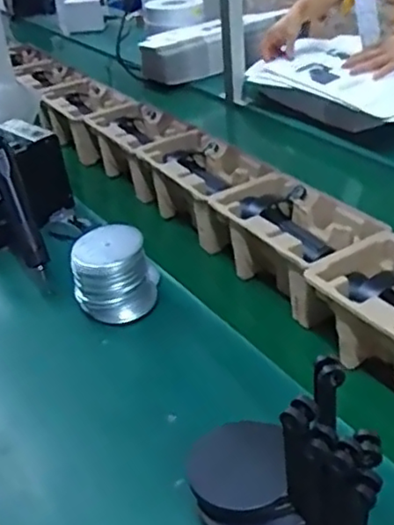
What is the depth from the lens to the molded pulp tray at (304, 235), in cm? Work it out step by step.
Edge pixels: (211, 202), (390, 230)
Real span across the line of sight ≈ 25.2 cm
Span in the image = √((390 − 211)² + (230 − 202)²) = 181 px
Focal length ≈ 630 px
Depth = focal length × real span ÷ span in the image = 630 × 25.2 ÷ 181 = 87.7 cm
